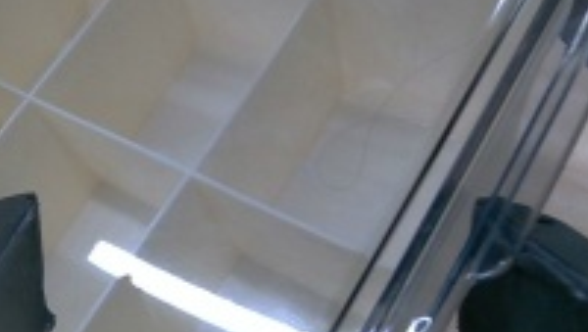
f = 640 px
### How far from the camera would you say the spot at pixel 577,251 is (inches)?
I'd estimate 3.4 inches.

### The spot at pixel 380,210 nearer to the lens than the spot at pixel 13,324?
No

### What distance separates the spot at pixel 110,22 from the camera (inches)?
Around 7.2 inches.

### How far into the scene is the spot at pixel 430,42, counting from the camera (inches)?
Its depth is about 6.6 inches.

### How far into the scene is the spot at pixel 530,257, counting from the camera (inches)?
3.4 inches from the camera.

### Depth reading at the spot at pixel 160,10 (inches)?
Roughly 7.8 inches from the viewpoint.

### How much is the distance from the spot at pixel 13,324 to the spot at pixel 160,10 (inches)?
About 5.5 inches.

